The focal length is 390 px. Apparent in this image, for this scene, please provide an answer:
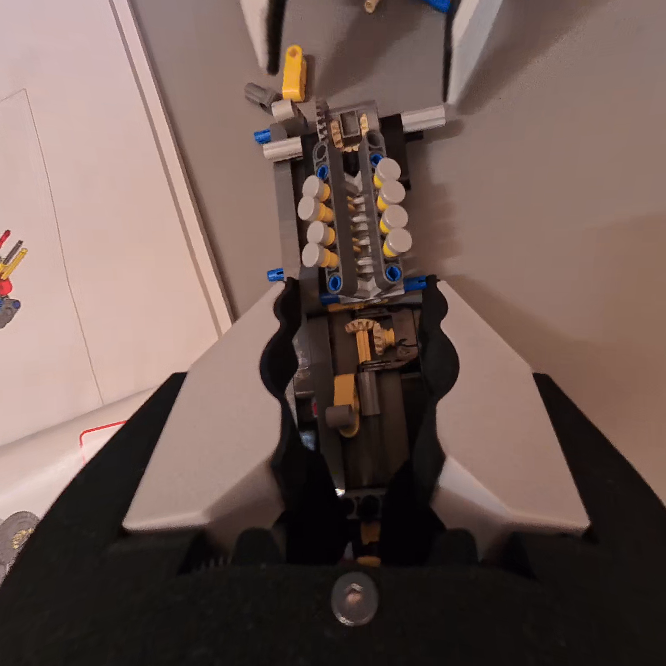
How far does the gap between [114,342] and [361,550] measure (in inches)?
5.24

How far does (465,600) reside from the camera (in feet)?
0.160

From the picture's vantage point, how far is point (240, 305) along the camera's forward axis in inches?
6.64

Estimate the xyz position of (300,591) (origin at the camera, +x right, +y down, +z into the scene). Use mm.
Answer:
(-4, 34, 51)

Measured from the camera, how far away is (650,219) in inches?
5.30

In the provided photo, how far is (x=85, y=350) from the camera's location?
0.178m

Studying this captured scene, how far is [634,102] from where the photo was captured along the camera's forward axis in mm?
142

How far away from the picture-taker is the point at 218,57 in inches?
7.44

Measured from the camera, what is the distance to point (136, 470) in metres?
0.073

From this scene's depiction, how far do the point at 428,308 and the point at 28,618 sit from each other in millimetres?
109

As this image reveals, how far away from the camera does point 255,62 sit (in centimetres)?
18.4

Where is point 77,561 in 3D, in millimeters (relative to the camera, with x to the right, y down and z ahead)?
(-37, 34, 60)

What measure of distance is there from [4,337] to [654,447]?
270 mm

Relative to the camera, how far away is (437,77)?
0.162 meters

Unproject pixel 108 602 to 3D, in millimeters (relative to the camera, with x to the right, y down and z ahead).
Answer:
(-30, 37, 55)

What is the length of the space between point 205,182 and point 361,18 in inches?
4.07
